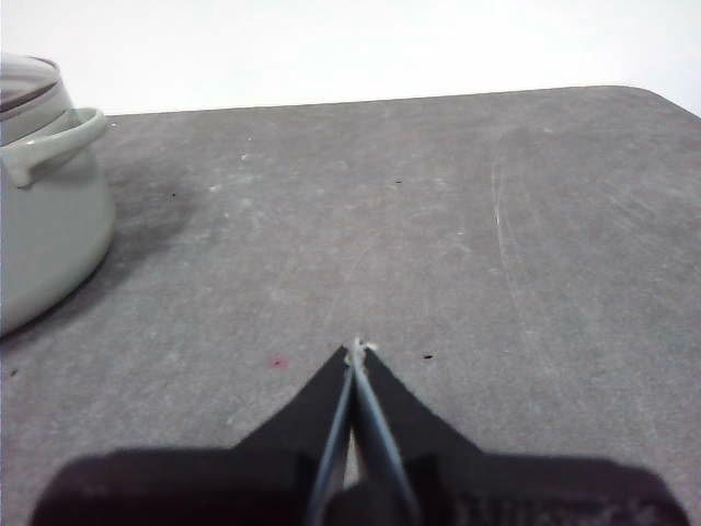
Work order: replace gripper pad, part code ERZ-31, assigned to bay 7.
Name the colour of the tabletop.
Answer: Grey
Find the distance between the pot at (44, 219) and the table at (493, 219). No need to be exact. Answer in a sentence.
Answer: My estimate is 33cm.
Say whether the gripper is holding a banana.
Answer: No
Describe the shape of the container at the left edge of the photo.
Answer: Rounded
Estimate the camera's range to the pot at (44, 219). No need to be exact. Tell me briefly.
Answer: Estimated at 31cm.
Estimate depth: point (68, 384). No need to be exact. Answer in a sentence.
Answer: I'd say 29cm.
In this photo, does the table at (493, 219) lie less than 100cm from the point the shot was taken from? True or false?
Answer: True.
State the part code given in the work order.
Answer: ERZ-31
